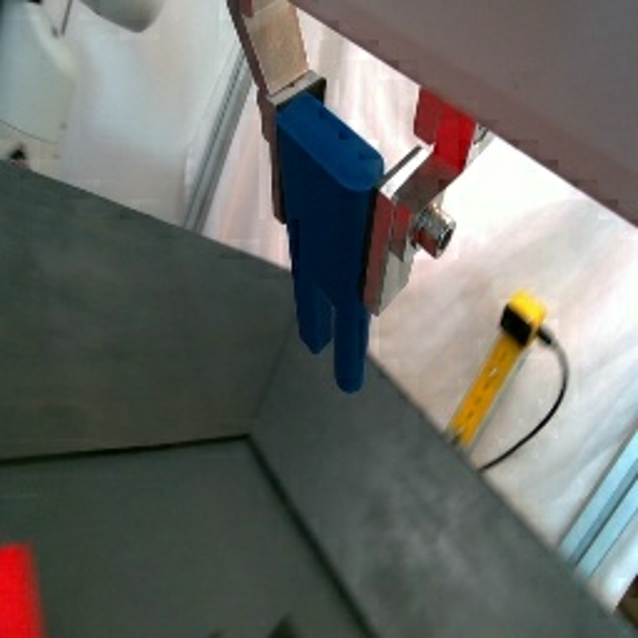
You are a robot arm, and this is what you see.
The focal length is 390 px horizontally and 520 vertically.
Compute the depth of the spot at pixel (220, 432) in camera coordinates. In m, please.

Roughly 0.518 metres from the viewpoint.

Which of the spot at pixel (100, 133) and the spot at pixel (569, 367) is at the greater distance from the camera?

I'd go with the spot at pixel (100, 133).

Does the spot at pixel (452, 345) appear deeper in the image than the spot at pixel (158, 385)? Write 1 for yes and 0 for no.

1

